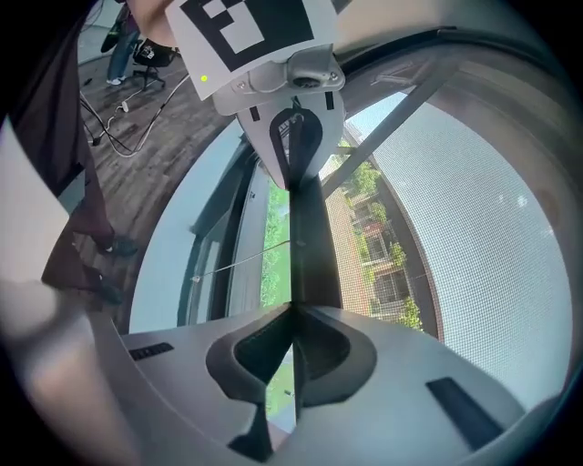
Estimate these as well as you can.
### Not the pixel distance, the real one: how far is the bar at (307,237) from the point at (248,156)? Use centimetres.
46.5

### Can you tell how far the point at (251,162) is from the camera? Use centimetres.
44.4

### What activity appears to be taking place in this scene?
A gripper appears to be held at a window, close to a dark bar of its frame, although the exact purpose is unclear.

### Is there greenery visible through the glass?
Yes, green foliage can be seen outside.

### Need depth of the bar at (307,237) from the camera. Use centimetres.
12.6

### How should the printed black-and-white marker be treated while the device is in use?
It should be kept clean, flat and uncovered so that its pattern remains readable.

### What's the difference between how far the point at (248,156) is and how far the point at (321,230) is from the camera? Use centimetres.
31.6

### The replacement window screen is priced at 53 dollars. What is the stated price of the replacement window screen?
The stated price is 53 dollars.

